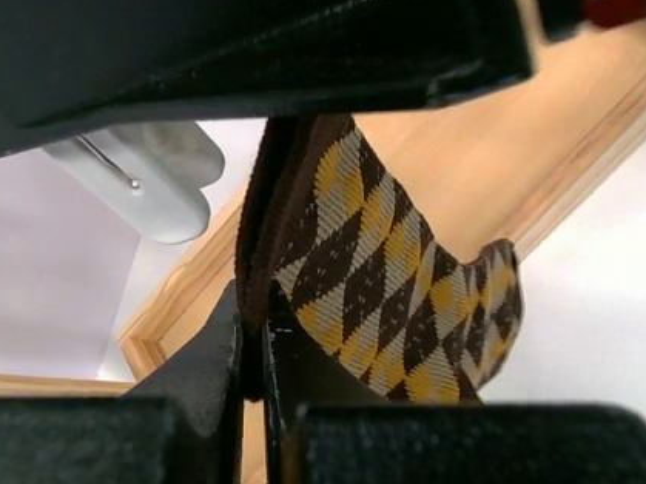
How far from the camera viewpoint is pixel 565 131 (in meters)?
0.500

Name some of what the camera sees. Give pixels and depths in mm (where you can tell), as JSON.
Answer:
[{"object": "argyle sock", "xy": [387, 285]}, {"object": "wooden tray", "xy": [534, 141], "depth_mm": 511}]

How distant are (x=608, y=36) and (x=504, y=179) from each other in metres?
0.139

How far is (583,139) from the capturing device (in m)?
0.455

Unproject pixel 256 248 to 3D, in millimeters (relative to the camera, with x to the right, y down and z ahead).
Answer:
(-13, 1, 120)

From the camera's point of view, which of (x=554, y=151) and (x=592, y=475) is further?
(x=554, y=151)

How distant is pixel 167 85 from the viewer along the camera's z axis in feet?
0.244

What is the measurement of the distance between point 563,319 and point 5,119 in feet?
1.503

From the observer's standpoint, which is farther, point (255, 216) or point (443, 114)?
point (443, 114)

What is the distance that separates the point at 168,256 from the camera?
70.0 cm

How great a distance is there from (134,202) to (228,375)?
0.037 m

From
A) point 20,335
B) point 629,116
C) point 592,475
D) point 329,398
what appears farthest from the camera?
point 20,335

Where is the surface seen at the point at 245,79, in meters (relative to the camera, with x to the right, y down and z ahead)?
(-0.009, -0.019, 0.069)

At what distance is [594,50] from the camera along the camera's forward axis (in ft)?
1.653

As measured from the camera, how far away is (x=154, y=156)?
0.101 meters

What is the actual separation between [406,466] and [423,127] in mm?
553

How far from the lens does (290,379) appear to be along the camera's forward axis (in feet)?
0.282

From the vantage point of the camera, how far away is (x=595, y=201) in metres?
0.483
